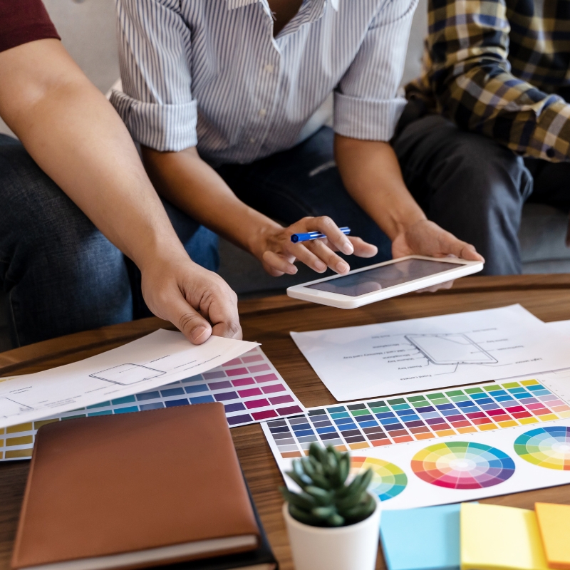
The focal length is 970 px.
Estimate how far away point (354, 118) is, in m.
1.240
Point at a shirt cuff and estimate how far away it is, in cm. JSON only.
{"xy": [157, 122], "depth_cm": 110.4}
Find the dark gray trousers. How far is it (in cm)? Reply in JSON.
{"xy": [512, 181], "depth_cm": 132.3}
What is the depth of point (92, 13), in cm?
154.9
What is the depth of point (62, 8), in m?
1.526
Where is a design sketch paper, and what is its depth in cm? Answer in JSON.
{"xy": [459, 444], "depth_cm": 72.1}
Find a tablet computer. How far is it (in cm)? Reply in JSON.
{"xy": [383, 281], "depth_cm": 90.5}
